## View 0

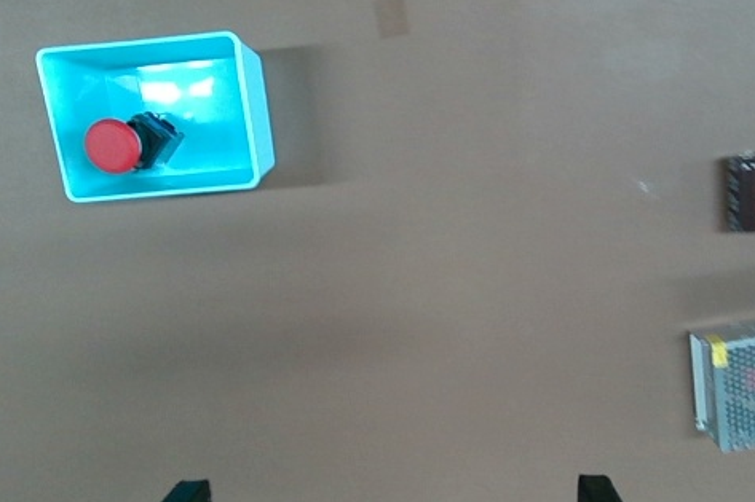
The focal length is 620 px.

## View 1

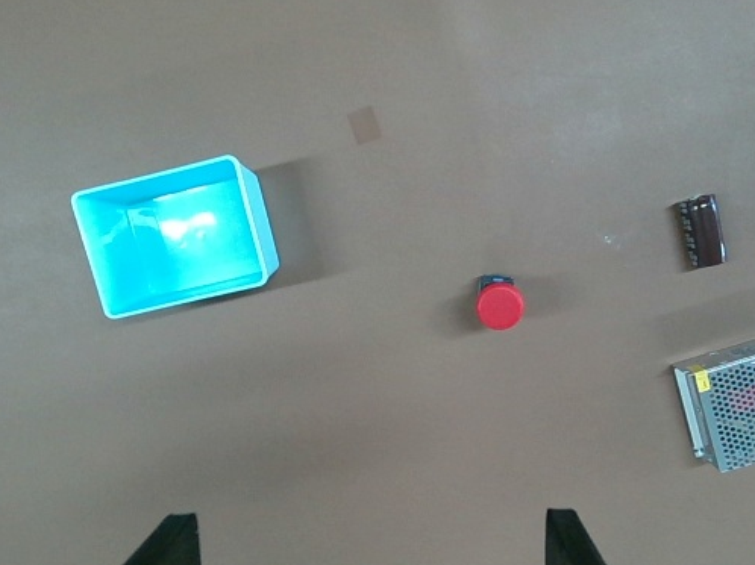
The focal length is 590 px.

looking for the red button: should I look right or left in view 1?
right
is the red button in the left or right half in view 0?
left
